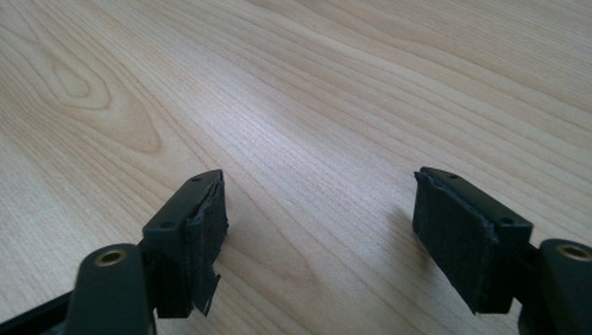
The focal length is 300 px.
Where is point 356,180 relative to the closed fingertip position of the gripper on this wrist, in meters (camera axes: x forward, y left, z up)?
(0.005, -0.015, 0.001)

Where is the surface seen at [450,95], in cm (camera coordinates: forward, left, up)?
(13.9, -7.1, 3.3)

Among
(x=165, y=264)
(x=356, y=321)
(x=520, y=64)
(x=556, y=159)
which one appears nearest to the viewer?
(x=165, y=264)

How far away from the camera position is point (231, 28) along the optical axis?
0.16 m

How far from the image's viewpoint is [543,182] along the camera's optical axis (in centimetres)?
11.7

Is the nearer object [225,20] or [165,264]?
[165,264]

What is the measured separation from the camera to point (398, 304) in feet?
0.32

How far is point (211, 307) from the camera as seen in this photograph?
0.10 m

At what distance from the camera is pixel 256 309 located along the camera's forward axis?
0.10 meters

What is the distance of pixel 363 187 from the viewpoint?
0.381 ft

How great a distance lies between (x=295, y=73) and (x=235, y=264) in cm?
9.2

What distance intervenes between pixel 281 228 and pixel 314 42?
0.10 meters

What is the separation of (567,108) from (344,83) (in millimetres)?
100

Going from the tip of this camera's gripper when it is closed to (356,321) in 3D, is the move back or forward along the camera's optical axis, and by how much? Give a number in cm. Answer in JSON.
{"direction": "back", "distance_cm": 1.9}

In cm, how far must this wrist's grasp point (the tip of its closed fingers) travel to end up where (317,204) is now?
0.7

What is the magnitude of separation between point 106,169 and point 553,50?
0.715ft

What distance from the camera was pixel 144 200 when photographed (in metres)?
0.11

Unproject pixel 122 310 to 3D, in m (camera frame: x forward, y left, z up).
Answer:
(0.047, 0.027, -0.022)

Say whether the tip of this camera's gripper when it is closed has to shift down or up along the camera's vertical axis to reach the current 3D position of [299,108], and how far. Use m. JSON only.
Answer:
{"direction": "up", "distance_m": 0.033}

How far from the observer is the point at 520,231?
6.0 centimetres

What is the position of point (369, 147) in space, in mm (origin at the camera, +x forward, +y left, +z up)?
(125, -30, 8)

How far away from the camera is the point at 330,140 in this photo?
12.7 centimetres

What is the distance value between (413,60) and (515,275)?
116 millimetres

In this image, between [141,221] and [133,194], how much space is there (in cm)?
1.2

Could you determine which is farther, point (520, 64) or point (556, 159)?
point (520, 64)

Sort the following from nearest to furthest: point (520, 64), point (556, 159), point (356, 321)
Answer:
1. point (356, 321)
2. point (556, 159)
3. point (520, 64)

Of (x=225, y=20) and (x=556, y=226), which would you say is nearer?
(x=556, y=226)
